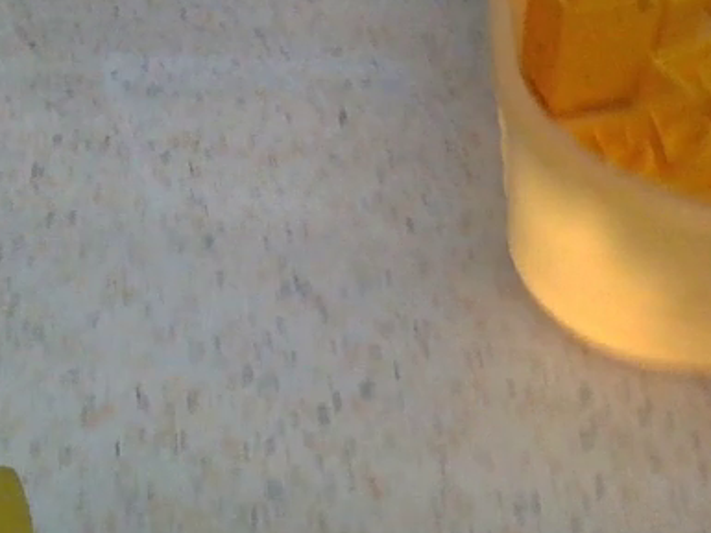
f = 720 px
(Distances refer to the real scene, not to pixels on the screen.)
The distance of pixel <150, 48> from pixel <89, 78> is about 0.03 m.
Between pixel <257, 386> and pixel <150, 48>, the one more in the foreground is pixel <257, 386>.
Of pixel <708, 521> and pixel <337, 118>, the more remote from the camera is pixel <337, 118>.
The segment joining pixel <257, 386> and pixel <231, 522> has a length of 0.03 m.
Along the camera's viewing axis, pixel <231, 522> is 0.16 m out.
